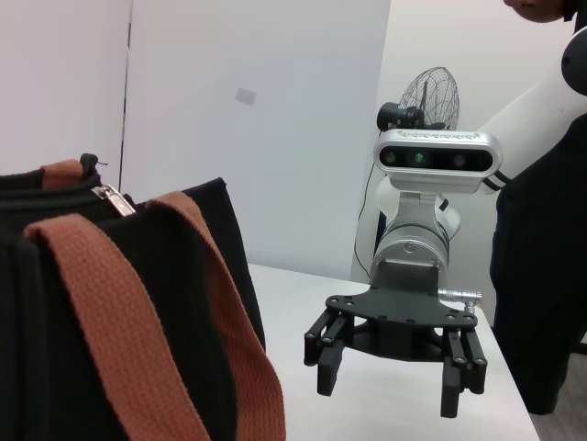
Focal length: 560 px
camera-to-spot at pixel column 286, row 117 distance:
92.0 cm
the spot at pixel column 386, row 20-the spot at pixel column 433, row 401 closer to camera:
the spot at pixel column 433, row 401
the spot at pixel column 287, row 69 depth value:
90.1 cm
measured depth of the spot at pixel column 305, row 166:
93.6 cm
